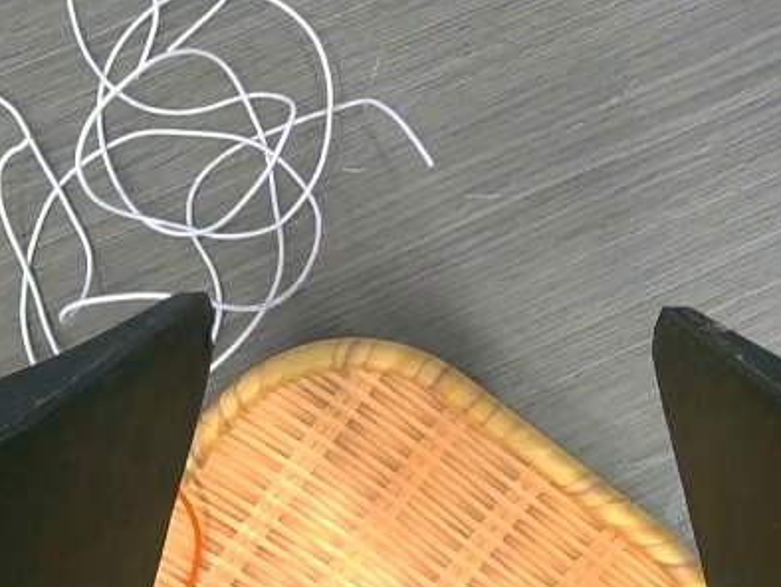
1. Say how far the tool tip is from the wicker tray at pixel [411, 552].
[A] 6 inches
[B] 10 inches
A
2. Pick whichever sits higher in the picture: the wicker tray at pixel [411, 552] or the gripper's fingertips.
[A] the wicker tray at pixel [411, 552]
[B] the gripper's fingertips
B
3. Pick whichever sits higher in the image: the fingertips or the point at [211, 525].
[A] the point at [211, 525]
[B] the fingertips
B
